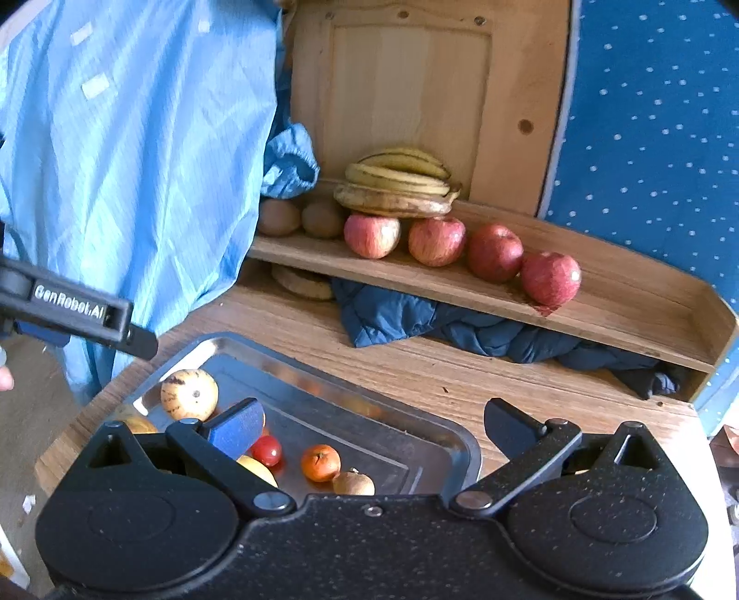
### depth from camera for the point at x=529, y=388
The point at x=529, y=388 sits about 33.6 cm away.

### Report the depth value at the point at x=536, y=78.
That's 29.1 cm.

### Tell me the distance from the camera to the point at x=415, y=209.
About 35.1 cm from the camera.

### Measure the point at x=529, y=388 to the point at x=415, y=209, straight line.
The distance is about 22.5 cm.

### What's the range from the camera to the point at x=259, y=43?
Somewhere near 31.9 cm.

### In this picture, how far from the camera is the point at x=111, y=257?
The point at x=111, y=257 sits about 28.7 cm away.

